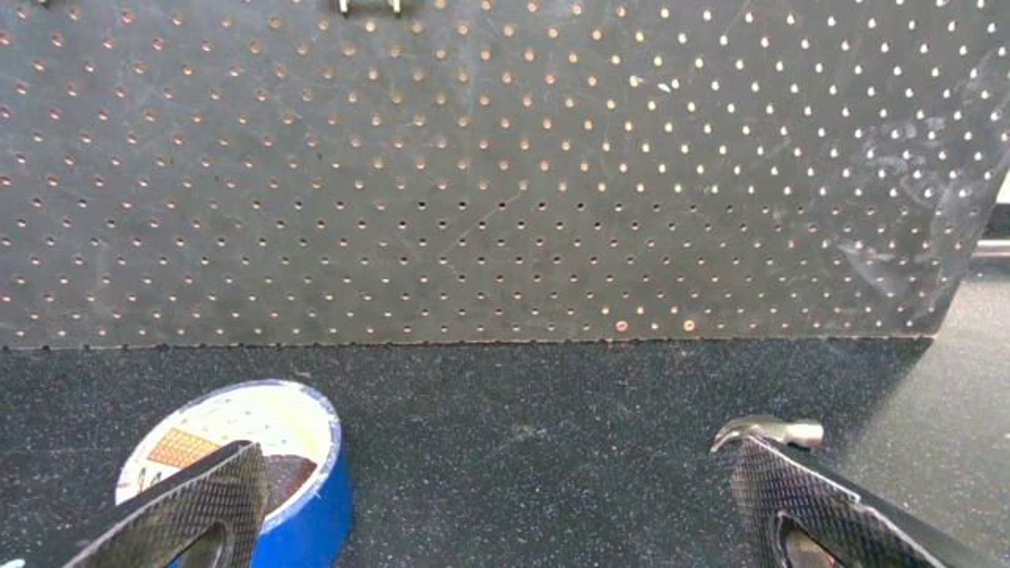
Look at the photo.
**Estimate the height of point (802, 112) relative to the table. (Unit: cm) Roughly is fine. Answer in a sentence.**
Its height is 16cm.

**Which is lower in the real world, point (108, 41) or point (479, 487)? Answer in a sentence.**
It's point (479, 487).

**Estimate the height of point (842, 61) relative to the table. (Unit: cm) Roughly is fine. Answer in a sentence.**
It's 19cm up.

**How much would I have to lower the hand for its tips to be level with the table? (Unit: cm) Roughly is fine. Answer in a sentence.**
The tips are 15cm up.

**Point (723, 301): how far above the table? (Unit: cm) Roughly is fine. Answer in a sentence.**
Its height is 3cm.

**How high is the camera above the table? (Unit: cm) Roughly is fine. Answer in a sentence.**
It's 23cm up.

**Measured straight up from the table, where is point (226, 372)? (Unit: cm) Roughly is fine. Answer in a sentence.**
It's 0cm up.

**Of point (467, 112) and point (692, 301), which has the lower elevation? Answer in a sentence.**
It's point (692, 301).

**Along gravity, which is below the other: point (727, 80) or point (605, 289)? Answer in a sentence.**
Point (605, 289) is lower.

